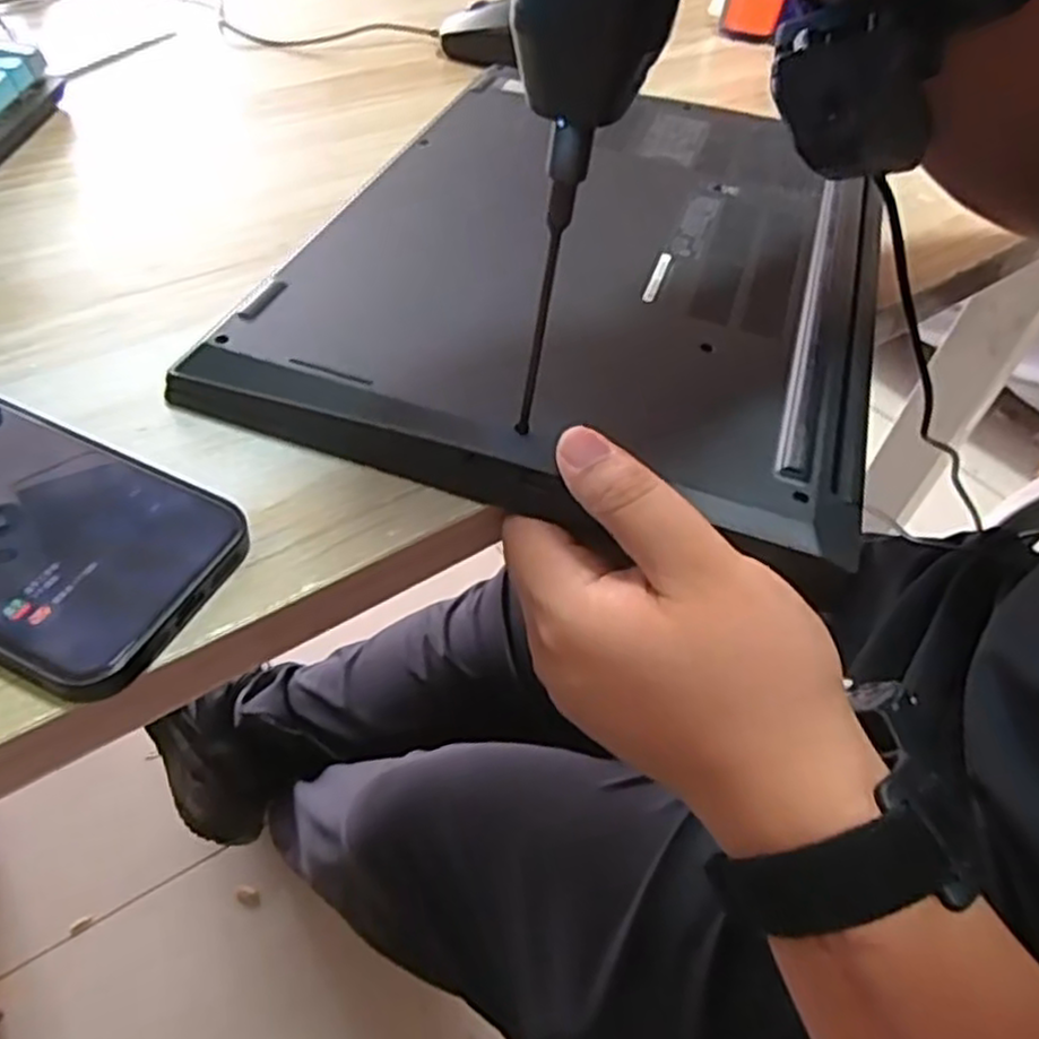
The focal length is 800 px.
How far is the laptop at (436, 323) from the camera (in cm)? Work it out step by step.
Edges: (165, 379), (861, 526)
Real size: about 31.2 cm
Size in the image = sqrt((861 - 165)^2 + (526 - 379)^2) = 711 px
Depth = focal length * real size / size in the image = 800 * 31.2 / 711 = 35.1 cm
